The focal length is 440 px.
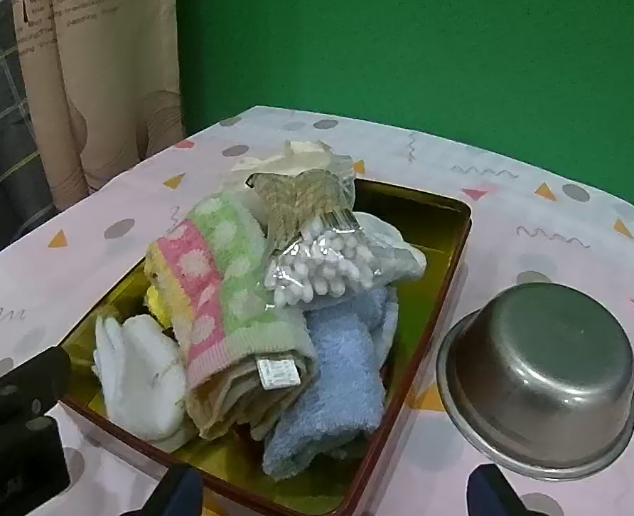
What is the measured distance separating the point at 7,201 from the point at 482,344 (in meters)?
0.81

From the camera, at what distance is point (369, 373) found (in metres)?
0.17

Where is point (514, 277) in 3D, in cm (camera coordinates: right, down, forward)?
(14.4, 0.9, 29.8)

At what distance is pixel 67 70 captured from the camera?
0.45 metres

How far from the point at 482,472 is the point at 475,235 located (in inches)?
10.64

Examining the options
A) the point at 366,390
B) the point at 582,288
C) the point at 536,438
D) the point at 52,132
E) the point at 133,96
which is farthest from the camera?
the point at 133,96

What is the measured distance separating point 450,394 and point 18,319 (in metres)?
0.33

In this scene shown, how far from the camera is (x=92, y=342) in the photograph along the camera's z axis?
224 mm

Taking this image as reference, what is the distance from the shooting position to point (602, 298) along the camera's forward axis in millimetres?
276

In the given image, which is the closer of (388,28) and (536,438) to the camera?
(536,438)

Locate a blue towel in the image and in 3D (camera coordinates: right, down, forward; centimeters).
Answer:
(334, 391), at (0.6, 4.9, 15.7)

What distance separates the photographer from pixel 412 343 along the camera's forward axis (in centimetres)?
25.1

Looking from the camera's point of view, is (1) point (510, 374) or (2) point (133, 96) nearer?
(1) point (510, 374)

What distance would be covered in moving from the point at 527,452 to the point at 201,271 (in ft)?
0.60

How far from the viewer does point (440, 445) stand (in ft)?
0.65

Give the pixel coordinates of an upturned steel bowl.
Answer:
[544,369]

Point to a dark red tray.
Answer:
(412, 348)

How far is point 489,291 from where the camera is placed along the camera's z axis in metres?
0.29

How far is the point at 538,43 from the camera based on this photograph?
1.252 ft

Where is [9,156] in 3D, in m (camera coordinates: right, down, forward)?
(-0.565, -0.222, 0.655)
